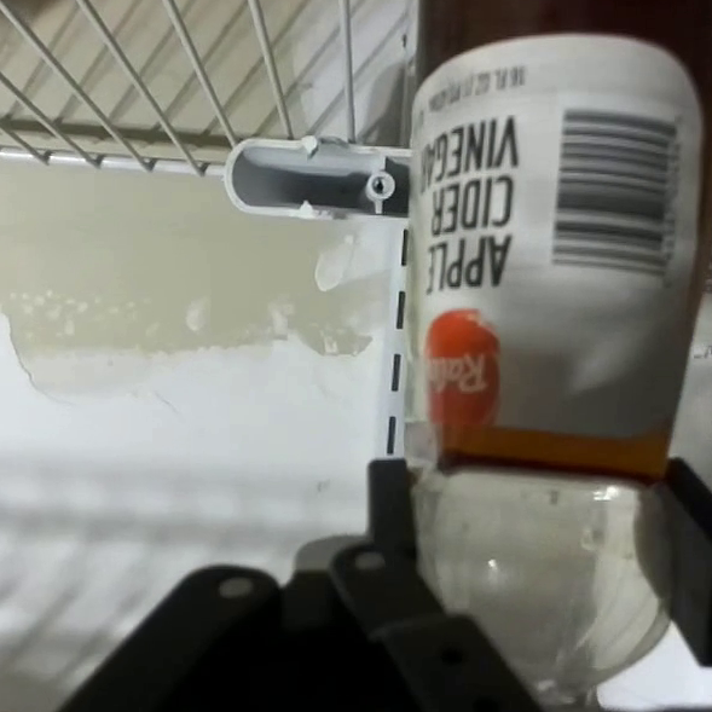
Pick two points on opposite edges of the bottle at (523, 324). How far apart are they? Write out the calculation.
Real size ~ 4.7 cm
Opposite edges: (410, 319), (691, 333)
Size in pixels = sqrt((691 - 410)**2 + (333 - 319)**2) = 281 px
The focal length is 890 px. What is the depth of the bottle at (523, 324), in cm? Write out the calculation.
Depth = focal length * real size / size in pixels = 890 * 4.7 / 281 = 14.9 cm
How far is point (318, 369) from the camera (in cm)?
44.6
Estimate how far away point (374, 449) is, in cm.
44.7
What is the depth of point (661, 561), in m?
0.151
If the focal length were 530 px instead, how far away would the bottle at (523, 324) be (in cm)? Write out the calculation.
Depth = focal length * real size / size in pixels = 530 * 4.7 / 281 = 8.9 cm
